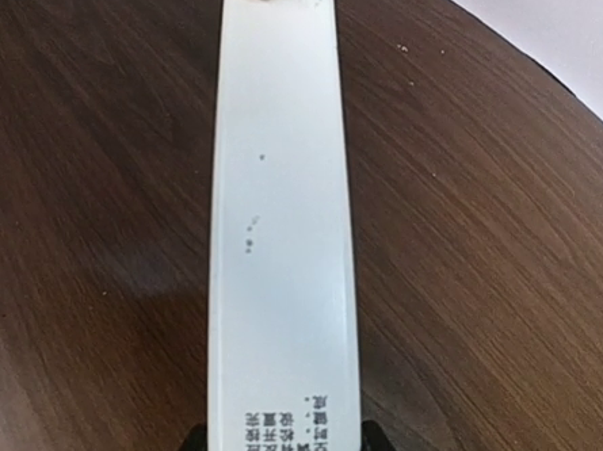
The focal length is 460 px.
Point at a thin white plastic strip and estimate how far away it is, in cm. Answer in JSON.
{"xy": [285, 408], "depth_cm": 7.8}
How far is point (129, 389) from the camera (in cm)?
20.5
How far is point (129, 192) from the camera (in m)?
0.273
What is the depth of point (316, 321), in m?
0.085
